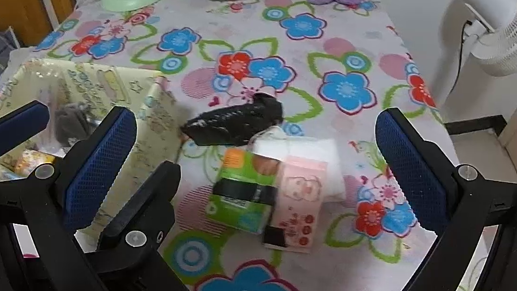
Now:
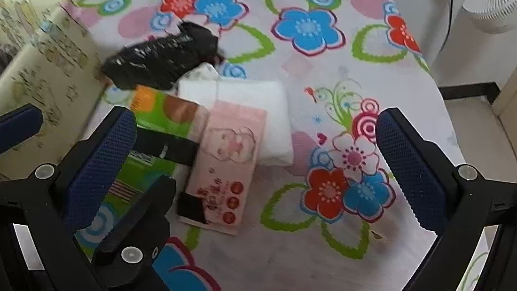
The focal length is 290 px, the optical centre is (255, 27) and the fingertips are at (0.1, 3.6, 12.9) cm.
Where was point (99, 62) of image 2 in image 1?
[180, 124]
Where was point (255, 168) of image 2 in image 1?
[321, 204]
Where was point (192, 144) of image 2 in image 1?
[275, 189]
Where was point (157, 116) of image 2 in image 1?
[248, 171]
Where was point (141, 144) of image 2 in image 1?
[235, 191]
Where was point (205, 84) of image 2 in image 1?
[278, 143]
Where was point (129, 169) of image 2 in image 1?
[225, 212]
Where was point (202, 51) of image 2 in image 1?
[272, 116]
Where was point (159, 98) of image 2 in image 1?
[247, 157]
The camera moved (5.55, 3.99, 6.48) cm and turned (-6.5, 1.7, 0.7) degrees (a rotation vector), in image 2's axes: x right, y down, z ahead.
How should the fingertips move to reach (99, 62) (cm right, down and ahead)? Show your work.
Same point in image 1: (180, 124)
Lens distortion: too large to triangulate
Estimated depth ≈ 24.4 cm
Right of the camera ≈ -14.7 cm
Down from the camera ≈ 3.3 cm
From the fingertips = (right, down, depth) - fingertips = (-14.7, 3.3, 24.4) - (0.1, 3.6, 12.9) = (-14.8, -0.3, 11.5) cm
Between the fingers? no
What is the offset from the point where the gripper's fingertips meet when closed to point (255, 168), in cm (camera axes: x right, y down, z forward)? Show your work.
Same point in image 1: (321, 204)
Lens distortion: too large to triangulate
Estimated depth ≈ 17.9 cm
Right of the camera ≈ 0.0 cm
Down from the camera ≈ 9.5 cm
From the fingertips = (right, down, depth) - fingertips = (0.0, 9.5, 17.9) - (0.1, 3.6, 12.9) = (-0.1, 5.9, 5.0) cm
Between the fingers? no
